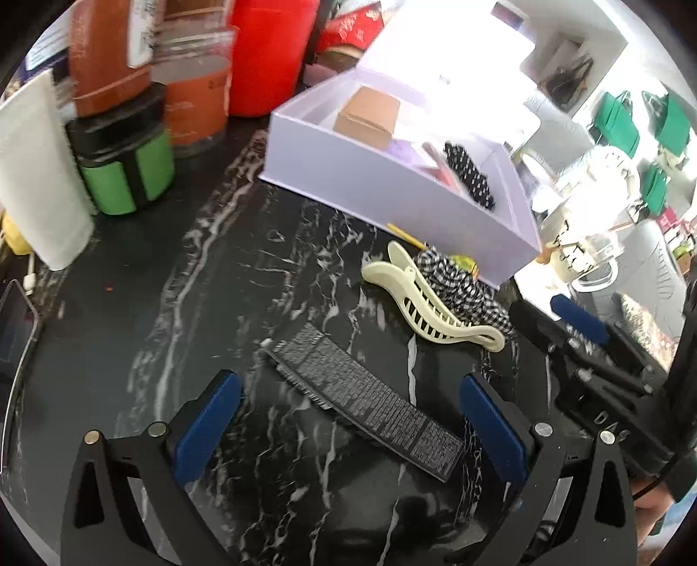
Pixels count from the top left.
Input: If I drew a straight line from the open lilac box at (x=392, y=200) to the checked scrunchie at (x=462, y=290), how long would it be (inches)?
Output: About 3.0 inches apart.
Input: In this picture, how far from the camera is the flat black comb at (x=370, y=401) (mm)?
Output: Roughly 127 millimeters.
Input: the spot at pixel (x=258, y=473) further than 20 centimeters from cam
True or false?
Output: false
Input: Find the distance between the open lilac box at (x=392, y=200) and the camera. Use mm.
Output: The camera is 175 millimeters from the open lilac box at (x=392, y=200).
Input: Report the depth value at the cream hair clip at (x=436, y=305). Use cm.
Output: Depth: 16.1 centimeters.
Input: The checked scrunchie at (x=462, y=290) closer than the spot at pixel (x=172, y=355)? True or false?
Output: false
